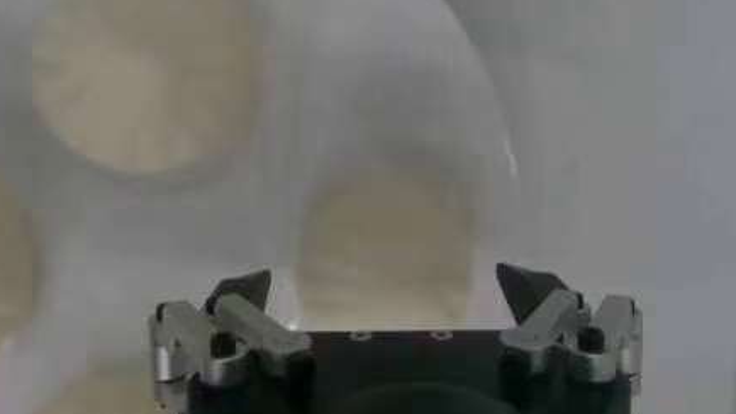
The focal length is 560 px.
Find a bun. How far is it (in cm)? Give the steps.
Position in the image: (144, 67)
Opposite edges: (36, 68), (256, 68)
Span in pixels = 256 − 36 = 220 px
True span ≈ 8.2 cm
Depth = focal length × true span / span in pixels = 560 × 8.2 / 220 = 20.9 cm
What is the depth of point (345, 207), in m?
0.247
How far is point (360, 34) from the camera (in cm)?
23.7
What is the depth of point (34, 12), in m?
0.202
